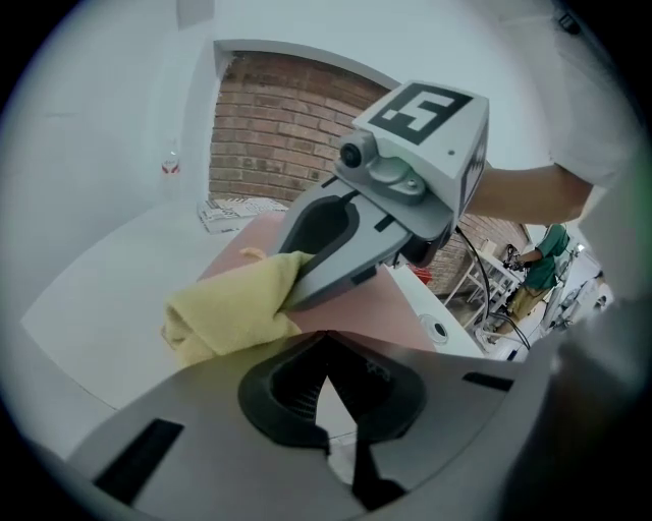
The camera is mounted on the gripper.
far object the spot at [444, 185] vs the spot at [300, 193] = the spot at [300, 193]
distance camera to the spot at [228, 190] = 63 centimeters
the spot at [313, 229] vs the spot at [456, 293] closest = the spot at [313, 229]
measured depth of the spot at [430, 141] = 7 centimeters
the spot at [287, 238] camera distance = 13 centimeters
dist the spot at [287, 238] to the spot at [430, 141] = 13 centimeters
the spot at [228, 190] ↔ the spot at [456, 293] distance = 255 centimeters
